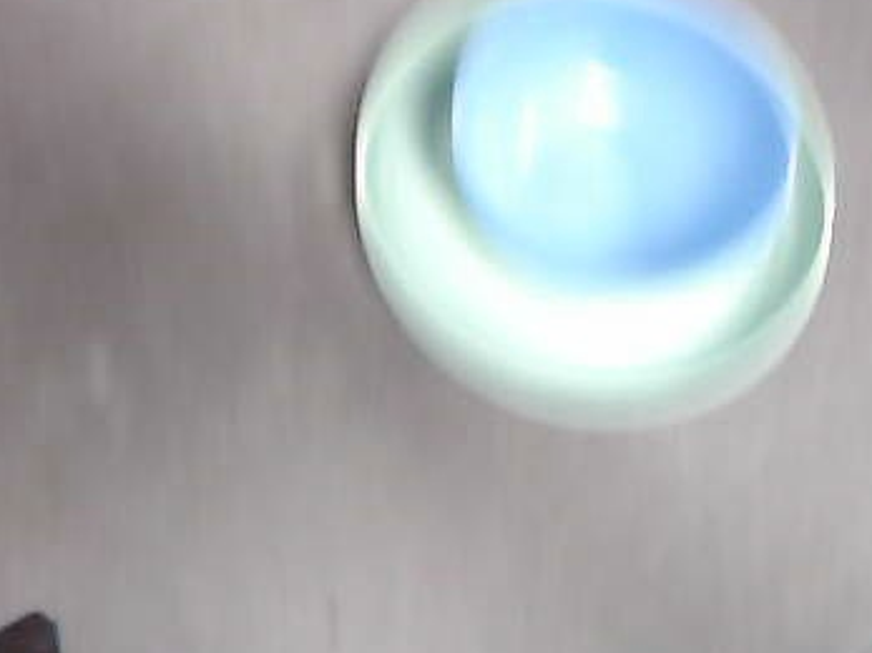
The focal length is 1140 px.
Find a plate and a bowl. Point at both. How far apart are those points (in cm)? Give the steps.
Plate: at (493, 300), depth ~ 46.5 cm
Bowl: at (619, 126), depth ~ 49.0 cm
Difference in the image plane ~ 9.3 cm
Depth difference = 49.0 - 46.5 = 2.5 cm
Distance = sqrt(difference in the image plane**2 + depth difference**2) = sqrt(9.3**2 + 2.5**2) = 9.6 cm
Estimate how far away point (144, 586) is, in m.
0.427
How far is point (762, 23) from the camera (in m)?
0.522
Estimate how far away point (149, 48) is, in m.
0.483
